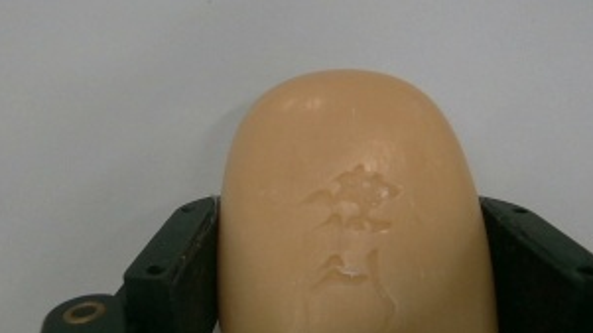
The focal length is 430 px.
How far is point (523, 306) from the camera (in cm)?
7.7
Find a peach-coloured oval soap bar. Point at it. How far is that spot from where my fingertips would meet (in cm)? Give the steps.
Where the fingertips would meet: pixel (340, 231), depth: about 11.4 cm
Peach-coloured oval soap bar: pixel (357, 296), depth: about 7.3 cm
Ahead = object depth - fingertip depth = 7.3 - 11.4 = -4.1 cm
Right of the fingertips: about 0.0 cm
Down from the fingertips: about 0.9 cm
Distance = sqrt(ahead^2 + right^2 + down^2) = sqrt((-4.1)^2 + 0.0^2 + 0.9^2) = 4.2 cm
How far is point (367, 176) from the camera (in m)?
0.080
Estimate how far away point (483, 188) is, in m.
0.117
